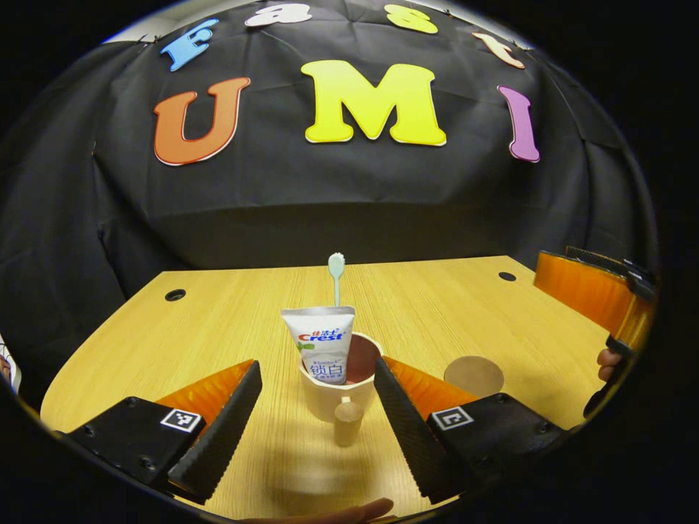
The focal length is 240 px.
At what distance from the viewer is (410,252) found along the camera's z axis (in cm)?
56.8

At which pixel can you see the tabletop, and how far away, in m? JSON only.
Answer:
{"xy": [207, 327], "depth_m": 0.319}

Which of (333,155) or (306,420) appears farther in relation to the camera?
(333,155)

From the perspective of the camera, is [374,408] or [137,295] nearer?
[374,408]

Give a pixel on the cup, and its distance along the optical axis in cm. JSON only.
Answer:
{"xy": [340, 391], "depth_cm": 14.9}

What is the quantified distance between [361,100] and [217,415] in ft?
2.075

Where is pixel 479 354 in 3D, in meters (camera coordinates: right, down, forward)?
(0.195, 0.148, 0.278)

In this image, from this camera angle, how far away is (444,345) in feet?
0.994

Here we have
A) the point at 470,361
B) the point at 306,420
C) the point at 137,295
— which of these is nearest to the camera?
the point at 306,420

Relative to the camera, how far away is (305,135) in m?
0.448

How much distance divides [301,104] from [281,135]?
106 mm

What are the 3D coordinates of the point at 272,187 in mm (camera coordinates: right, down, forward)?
(-164, -188, 467)

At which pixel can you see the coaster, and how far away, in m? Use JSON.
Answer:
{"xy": [474, 375], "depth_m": 0.242}

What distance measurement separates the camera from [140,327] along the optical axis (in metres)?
0.281

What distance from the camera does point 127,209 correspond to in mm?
394

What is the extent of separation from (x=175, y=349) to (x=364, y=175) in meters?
0.526

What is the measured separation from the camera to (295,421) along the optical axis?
189 mm

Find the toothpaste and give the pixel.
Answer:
(320,342)

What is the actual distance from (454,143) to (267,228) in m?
0.520

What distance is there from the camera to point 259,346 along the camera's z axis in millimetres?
295

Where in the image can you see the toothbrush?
(336,276)

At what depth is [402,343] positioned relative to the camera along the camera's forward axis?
31.1 centimetres
